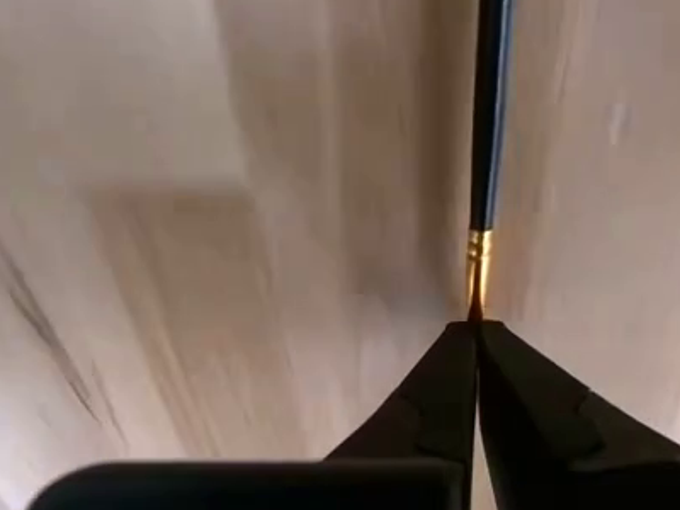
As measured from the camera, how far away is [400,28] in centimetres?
8.5

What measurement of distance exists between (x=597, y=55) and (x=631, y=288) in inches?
1.87

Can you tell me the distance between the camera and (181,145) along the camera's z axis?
0.102m

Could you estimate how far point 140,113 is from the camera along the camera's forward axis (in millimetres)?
100

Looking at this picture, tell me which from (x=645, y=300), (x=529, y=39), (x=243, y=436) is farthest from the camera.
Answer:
(x=243, y=436)

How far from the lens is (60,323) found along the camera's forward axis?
129mm

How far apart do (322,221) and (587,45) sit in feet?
0.182

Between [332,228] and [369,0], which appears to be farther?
[332,228]

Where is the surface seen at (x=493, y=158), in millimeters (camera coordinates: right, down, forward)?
(26, -16, 91)

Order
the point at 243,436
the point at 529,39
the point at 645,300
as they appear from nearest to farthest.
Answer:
the point at 529,39, the point at 645,300, the point at 243,436

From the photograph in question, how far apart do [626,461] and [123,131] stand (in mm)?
93

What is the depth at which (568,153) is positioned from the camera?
9.1 cm

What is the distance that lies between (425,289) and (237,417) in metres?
0.059

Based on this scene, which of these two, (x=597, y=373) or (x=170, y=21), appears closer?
(x=170, y=21)

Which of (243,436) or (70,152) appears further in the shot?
(243,436)

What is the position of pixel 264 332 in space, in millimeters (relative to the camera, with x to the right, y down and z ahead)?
(-16, 16, 122)

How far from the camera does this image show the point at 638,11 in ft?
0.255

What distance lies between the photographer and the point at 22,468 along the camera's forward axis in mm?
159

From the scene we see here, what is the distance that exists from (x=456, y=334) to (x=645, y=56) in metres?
0.056

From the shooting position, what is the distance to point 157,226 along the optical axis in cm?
11.2

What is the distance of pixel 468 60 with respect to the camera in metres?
0.086

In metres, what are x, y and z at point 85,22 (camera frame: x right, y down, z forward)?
(-0.039, -0.037, 0.094)
